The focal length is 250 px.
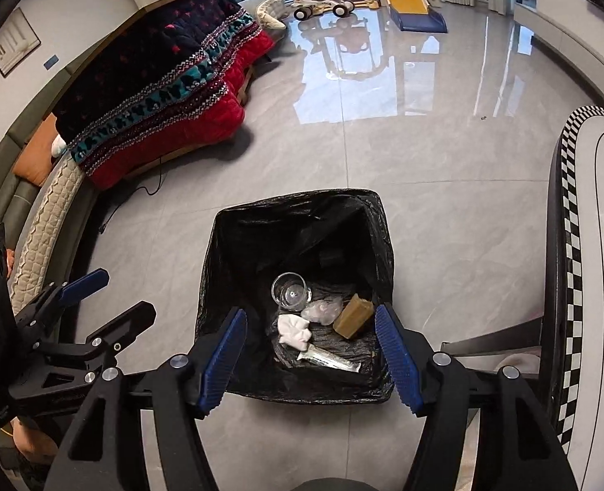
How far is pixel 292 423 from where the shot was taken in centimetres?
46.9

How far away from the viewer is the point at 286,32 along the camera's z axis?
5.144ft

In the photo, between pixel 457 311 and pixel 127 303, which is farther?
pixel 127 303

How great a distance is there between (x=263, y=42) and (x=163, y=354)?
57.49 inches

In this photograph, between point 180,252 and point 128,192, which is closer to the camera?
point 180,252

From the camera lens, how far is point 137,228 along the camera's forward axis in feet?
2.997

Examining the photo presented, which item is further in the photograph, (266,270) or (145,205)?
(145,205)

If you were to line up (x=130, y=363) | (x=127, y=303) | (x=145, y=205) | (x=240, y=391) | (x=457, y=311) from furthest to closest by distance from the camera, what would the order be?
(x=145, y=205), (x=127, y=303), (x=130, y=363), (x=457, y=311), (x=240, y=391)

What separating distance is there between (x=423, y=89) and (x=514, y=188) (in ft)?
1.849

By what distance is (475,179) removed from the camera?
58.8 centimetres

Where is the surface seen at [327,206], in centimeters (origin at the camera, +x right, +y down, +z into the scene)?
(4.5, -6.9, 44.3)

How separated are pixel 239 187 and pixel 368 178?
1.375ft

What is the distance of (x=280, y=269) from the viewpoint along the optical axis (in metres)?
0.573

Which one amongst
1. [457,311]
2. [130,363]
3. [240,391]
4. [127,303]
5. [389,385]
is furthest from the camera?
[127,303]

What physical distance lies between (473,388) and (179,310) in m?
0.764

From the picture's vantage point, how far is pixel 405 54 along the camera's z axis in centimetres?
97.9

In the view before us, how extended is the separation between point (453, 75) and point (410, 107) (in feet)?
1.331

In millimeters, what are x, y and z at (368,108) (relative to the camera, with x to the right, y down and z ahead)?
(245, -513, 826)

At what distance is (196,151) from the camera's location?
1.007 m

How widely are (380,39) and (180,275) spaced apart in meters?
1.665

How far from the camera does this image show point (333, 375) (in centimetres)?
38.4

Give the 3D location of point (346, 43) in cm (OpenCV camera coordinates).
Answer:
(25.6, -123.6, 117.6)

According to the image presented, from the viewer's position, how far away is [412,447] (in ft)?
1.219
